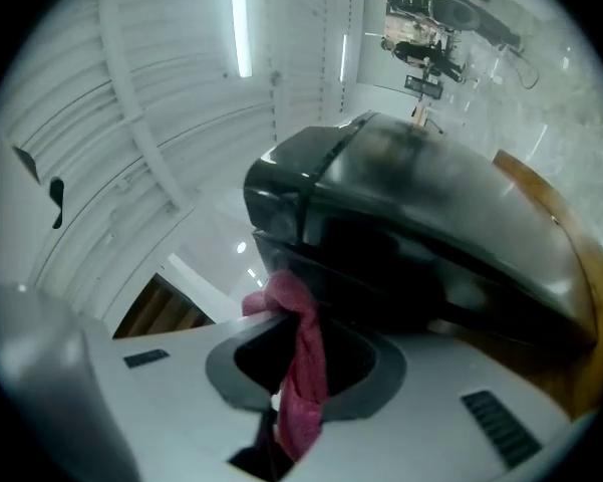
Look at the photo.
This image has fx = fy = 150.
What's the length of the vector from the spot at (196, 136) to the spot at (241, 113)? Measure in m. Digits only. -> 0.706
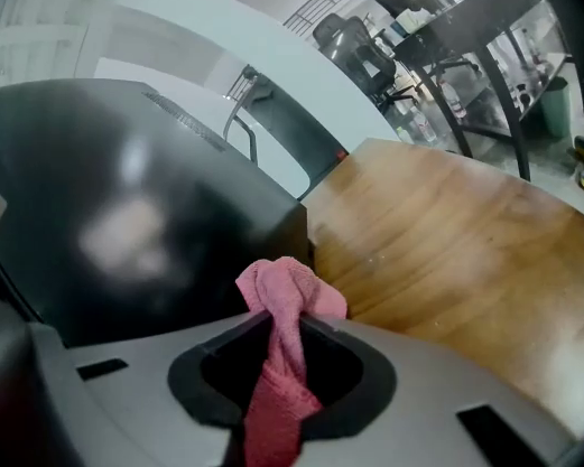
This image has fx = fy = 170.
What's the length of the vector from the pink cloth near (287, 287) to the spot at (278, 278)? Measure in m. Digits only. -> 0.008
